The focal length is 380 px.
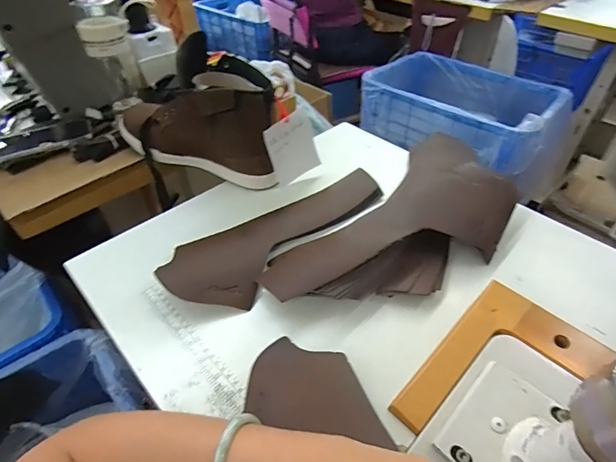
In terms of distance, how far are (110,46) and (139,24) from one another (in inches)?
8.10

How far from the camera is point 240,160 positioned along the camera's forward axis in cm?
56.0

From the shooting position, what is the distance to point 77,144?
60.4 cm

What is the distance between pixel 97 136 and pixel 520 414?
0.696m

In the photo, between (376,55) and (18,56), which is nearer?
(18,56)

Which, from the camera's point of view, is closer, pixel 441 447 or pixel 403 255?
pixel 441 447

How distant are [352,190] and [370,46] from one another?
1156 millimetres

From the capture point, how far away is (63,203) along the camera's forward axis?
0.564 metres

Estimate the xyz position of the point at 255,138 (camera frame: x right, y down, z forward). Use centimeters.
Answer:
(-7.1, -12.9, 52.4)

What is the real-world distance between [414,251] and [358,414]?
0.670ft

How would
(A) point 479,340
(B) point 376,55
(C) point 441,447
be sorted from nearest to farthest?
(C) point 441,447, (A) point 479,340, (B) point 376,55

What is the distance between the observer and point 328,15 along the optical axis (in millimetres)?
1386

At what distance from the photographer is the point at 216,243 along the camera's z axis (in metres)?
0.474

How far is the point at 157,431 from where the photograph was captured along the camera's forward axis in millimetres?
292

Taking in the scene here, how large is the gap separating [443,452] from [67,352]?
57.1cm

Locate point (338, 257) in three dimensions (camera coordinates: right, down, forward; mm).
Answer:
(37, 31, 446)

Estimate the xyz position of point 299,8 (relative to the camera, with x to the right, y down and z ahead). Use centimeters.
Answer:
(-2.7, -78.1, 132.1)

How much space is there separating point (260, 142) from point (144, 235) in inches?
7.91

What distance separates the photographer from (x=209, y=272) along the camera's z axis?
17.45 inches

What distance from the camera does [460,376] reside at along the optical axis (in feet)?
1.174

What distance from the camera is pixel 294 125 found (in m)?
0.541

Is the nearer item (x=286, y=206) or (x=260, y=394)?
(x=260, y=394)

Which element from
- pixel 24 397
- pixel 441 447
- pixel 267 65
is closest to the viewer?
pixel 441 447
